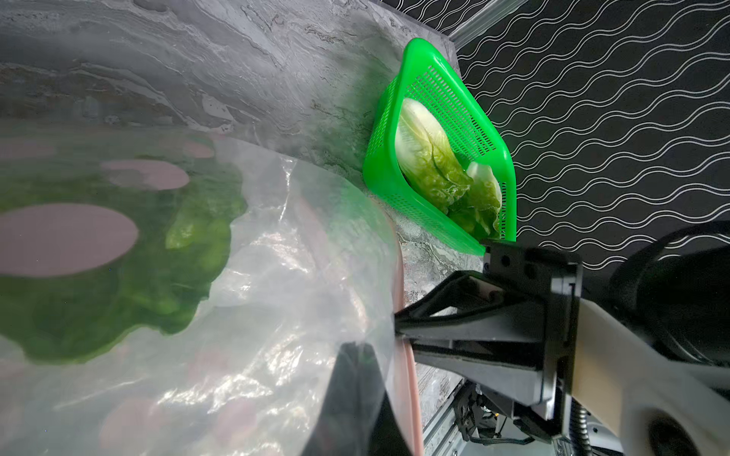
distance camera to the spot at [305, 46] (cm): 37.1
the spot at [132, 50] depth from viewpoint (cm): 23.9
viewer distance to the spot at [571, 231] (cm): 61.3
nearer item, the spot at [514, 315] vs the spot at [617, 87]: spot at [514, 315]
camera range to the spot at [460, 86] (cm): 45.9
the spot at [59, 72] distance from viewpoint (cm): 20.6
